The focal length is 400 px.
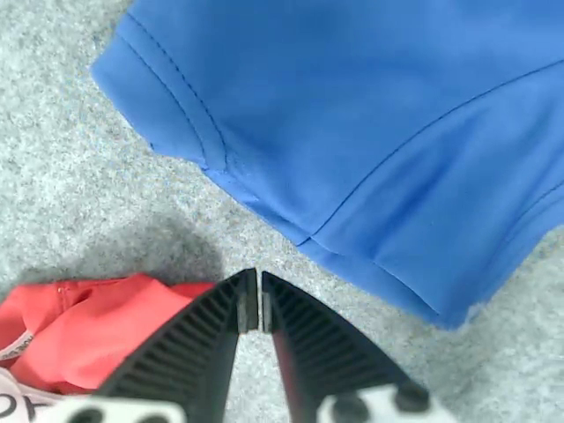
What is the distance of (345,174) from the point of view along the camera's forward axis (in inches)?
6.76

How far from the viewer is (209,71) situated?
0.543 feet

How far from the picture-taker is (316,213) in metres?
0.179

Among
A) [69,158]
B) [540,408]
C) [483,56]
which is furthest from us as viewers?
[540,408]

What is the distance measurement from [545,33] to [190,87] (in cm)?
14.3

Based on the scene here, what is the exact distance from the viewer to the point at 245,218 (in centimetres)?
19.3

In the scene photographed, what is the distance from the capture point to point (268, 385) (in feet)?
0.757

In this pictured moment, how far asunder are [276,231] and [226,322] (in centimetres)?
9.4

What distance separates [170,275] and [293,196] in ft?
0.254

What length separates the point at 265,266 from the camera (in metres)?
0.203

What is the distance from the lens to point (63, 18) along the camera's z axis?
16.1 centimetres

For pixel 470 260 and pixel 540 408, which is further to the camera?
pixel 540 408

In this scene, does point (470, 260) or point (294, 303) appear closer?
point (294, 303)

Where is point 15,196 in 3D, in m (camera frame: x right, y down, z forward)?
(-0.125, -0.008, 0.189)

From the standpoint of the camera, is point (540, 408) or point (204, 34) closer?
point (204, 34)

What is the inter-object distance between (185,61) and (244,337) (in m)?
0.144

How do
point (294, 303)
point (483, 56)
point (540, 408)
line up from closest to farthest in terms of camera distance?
point (294, 303) → point (483, 56) → point (540, 408)

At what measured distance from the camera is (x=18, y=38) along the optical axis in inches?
6.45

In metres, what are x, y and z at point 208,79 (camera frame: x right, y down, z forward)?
(-0.030, -0.055, 0.166)

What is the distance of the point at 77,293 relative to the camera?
19.3cm

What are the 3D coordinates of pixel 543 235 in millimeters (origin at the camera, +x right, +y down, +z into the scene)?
(128, 11, 194)

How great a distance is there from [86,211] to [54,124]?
42 millimetres

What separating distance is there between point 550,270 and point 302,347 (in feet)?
0.561
